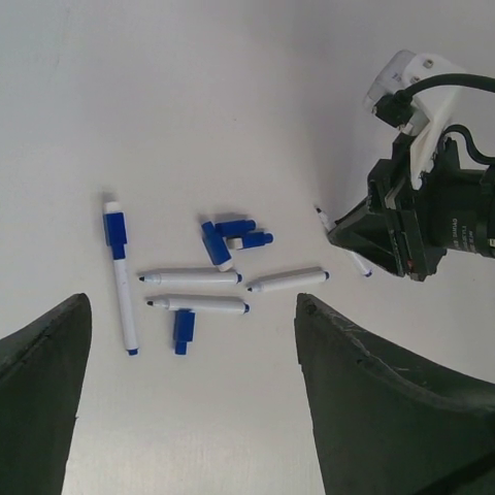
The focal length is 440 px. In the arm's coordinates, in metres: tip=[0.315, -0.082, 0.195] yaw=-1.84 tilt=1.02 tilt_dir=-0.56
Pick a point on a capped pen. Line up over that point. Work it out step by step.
Capped pen: pixel (119, 278)
Spot straight below the gripper: (85, 292)
Error right in the picture ~ 0.023 m
Error up in the picture ~ 0.010 m
Picture right, in the arm's axes = (cos(yaw), sin(yaw)) = (cos(-1.84), sin(-1.84)) = (-0.266, -0.964)
Picture up, in the arm's axes = (-sin(yaw), cos(yaw)) = (0.964, -0.266)
Move = error right * picture right + error up * picture up = 0.023 * (-0.266, -0.964) + 0.010 * (0.964, -0.266) = (0.004, -0.025) m
Goal = tip + move = (0.315, -0.082) + (0.004, -0.025) = (0.319, -0.107) m
Length of the move = sqrt(0.004**2 + (-0.025)**2) = 0.025 m
Lined up already (within 0.02 m)? 0.025 >= 0.02, so no
